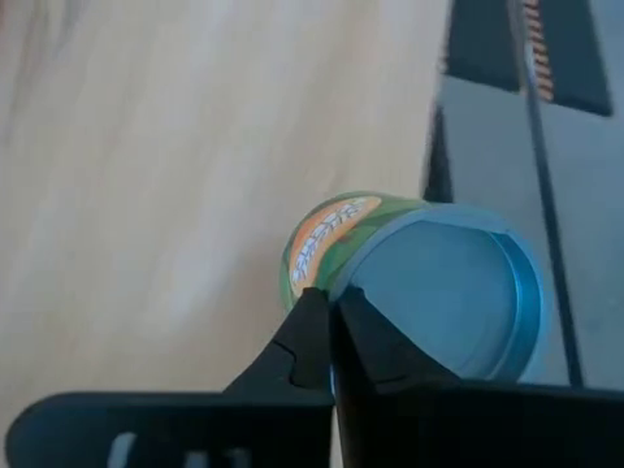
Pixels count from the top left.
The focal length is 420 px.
distance camera the green-labelled can at pixel column 428, row 286
Give it in millimetres. Tell me briefly.
It's about 128 millimetres away.
Which is the far one, the spot at column 203, row 163 or the spot at column 345, row 167? Tell me briefly.
The spot at column 345, row 167, it's more distant.
Which is closer: the spot at column 194, row 130, the spot at column 480, row 112? Tell me briefly.
the spot at column 194, row 130
Which is further into the scene, the spot at column 142, row 60 or the spot at column 495, row 176? Tell me briefly.
The spot at column 495, row 176 is further away.
